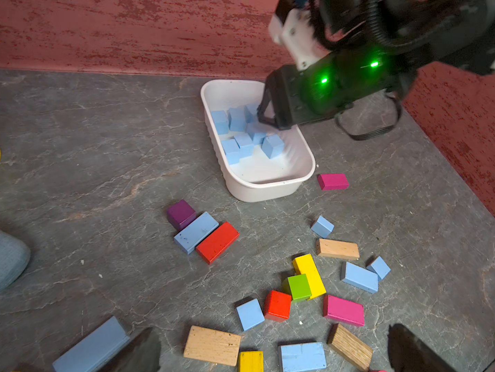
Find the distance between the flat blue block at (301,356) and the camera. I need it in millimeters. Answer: 299
